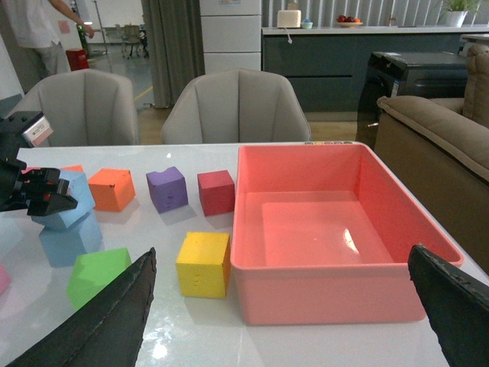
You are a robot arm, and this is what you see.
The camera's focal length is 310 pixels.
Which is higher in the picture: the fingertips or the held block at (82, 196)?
the held block at (82, 196)
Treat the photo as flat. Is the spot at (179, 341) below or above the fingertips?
below
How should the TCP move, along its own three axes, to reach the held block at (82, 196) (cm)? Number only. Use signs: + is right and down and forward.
[-24.2, 15.9, 29.1]
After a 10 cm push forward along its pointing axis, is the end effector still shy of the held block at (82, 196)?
yes
